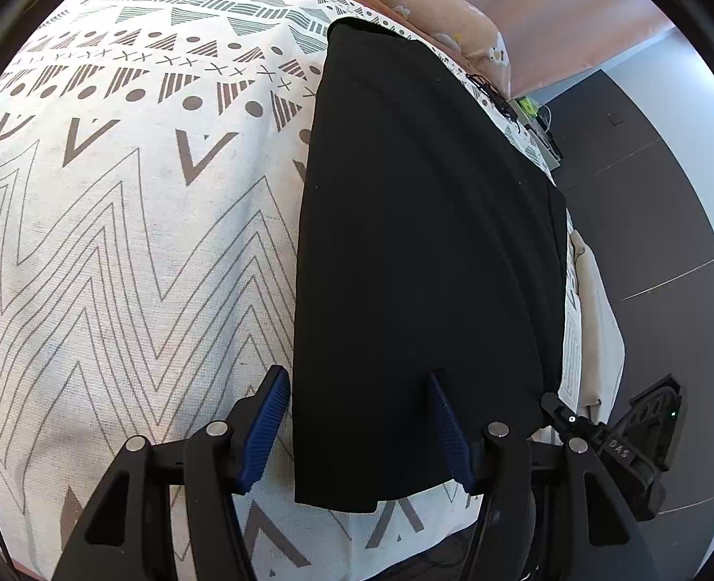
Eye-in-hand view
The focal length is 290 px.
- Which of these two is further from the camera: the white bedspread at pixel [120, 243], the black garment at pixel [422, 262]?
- The black garment
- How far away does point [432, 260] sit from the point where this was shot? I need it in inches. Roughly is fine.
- 6 in
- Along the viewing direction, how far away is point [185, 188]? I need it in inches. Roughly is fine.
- 5 in
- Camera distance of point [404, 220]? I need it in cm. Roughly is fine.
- 15 cm
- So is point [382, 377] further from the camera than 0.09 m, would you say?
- Yes
